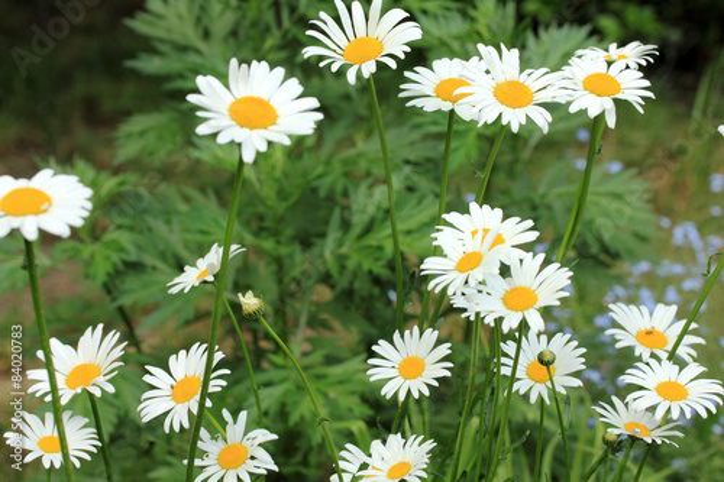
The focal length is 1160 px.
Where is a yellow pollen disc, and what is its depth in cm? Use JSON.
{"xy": [252, 112], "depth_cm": 44.1}
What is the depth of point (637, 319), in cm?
55.0
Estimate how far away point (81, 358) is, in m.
0.509
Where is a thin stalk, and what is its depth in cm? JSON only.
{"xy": [215, 320], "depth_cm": 45.0}
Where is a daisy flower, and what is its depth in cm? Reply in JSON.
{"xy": [254, 107], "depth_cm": 44.3}
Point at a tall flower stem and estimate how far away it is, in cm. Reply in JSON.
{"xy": [393, 206], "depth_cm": 52.0}
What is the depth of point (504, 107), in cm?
49.5
